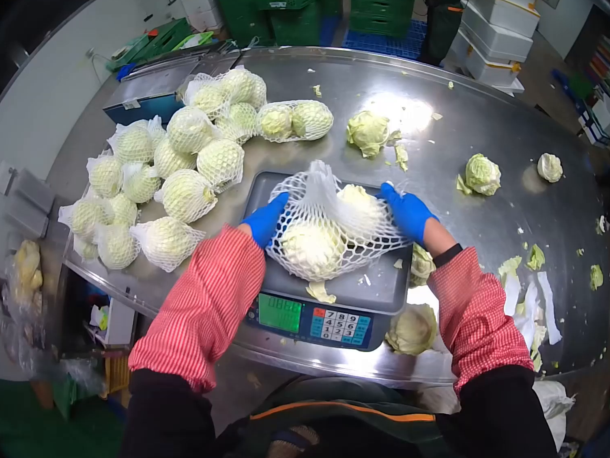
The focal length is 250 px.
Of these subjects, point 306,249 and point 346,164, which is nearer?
point 306,249

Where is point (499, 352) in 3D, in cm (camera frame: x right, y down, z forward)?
(23.7, 14.9, 20.6)

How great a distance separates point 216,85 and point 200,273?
559mm

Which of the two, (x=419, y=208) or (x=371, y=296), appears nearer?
(x=419, y=208)

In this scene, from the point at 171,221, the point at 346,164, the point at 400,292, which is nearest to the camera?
the point at 400,292

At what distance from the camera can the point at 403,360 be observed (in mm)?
476

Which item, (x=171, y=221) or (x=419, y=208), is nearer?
(x=419, y=208)

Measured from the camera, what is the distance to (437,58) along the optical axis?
4.213 feet

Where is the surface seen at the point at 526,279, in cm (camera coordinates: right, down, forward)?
(60.3, 13.0, 46.6)

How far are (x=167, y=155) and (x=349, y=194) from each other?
53.3 centimetres

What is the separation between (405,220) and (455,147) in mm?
481

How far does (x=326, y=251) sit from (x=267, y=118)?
1.421 feet

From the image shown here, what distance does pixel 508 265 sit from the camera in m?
0.482

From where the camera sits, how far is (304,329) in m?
0.483

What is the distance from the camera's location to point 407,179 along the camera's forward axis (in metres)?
0.617

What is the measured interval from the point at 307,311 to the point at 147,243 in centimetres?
41.6

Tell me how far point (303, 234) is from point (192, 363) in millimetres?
235

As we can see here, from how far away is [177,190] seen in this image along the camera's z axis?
21.80 inches

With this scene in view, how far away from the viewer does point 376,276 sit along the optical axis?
0.433 meters

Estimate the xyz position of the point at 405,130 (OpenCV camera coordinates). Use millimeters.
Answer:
(299, -304, 668)

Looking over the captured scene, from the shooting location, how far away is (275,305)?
18.92 inches

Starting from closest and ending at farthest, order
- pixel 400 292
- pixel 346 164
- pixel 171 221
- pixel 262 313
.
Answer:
pixel 400 292, pixel 262 313, pixel 171 221, pixel 346 164

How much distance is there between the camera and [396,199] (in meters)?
0.360
